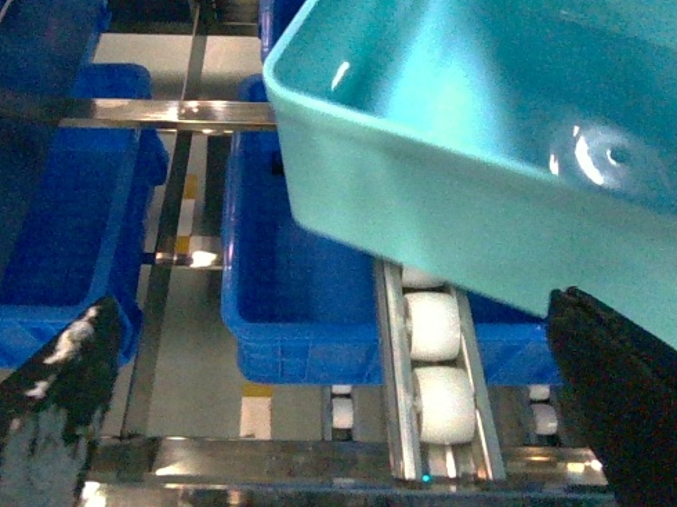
<question>With the gripper opened to 1cm, will the white roller track fit between the fingers?</question>
<answer>Nope.</answer>
<question>what depth is the bin at</question>
<answer>Its depth is about 35.2cm.</answer>
<question>Quick one: depth of the white roller track?</question>
<answer>24.6cm from the camera.</answer>
